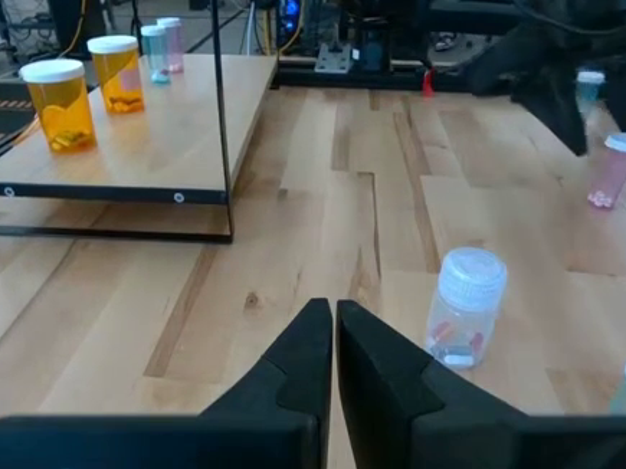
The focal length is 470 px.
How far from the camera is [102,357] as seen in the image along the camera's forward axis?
0.244 m

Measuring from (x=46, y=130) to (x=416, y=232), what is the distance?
30.6 cm

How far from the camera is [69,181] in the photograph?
13.16 inches

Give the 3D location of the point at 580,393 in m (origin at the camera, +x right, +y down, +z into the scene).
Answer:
(0.132, 0.079, 0.234)

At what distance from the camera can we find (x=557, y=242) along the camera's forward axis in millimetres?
333

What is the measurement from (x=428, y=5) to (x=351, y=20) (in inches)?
4.34

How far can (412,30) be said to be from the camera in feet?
2.235

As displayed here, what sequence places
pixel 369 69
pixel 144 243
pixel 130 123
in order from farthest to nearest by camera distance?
pixel 369 69, pixel 130 123, pixel 144 243

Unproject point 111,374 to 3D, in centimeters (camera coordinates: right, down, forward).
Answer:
(-10.4, 7.3, 23.5)

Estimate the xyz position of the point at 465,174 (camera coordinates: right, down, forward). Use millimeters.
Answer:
(128, -50, 400)

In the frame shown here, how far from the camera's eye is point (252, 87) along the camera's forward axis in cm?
50.6

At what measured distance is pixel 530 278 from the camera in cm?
30.3

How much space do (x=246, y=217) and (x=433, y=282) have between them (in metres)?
0.139

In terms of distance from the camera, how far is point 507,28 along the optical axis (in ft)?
2.149

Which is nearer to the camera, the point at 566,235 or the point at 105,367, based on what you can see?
the point at 105,367

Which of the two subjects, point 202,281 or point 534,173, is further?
point 534,173

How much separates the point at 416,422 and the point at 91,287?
0.273 meters

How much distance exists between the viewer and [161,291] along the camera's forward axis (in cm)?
28.3

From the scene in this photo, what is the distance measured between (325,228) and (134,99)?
253 millimetres

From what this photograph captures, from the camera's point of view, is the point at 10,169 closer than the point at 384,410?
No

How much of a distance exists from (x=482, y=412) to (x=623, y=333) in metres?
0.266

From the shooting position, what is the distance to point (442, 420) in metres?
0.056

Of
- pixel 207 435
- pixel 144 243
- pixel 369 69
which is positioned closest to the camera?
pixel 207 435
